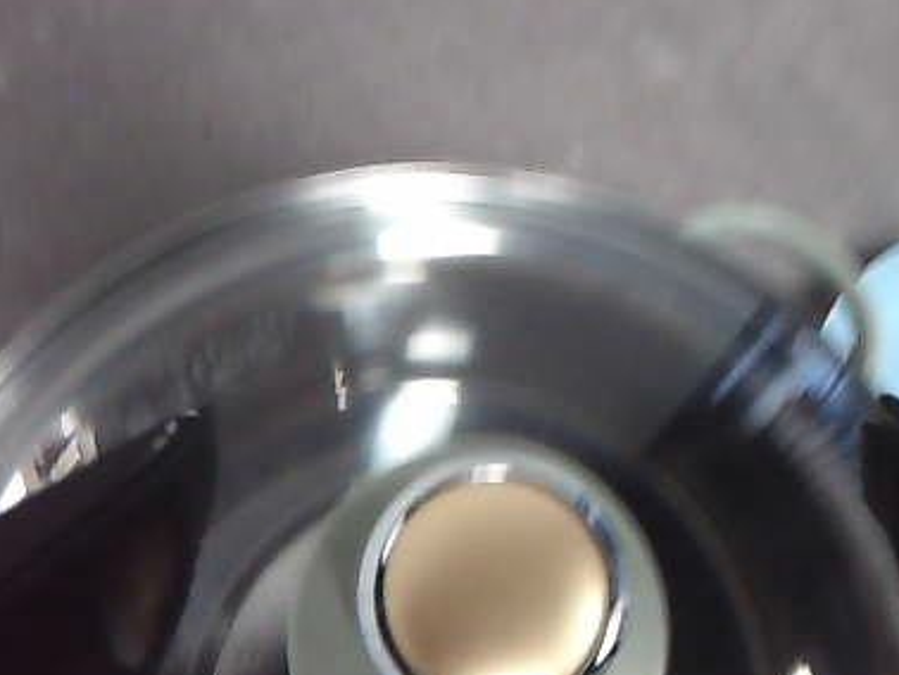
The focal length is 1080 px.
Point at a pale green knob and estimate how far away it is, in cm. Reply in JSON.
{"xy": [491, 609], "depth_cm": 18.5}
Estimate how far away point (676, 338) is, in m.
0.299
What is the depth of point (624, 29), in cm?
52.2
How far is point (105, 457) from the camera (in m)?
0.114
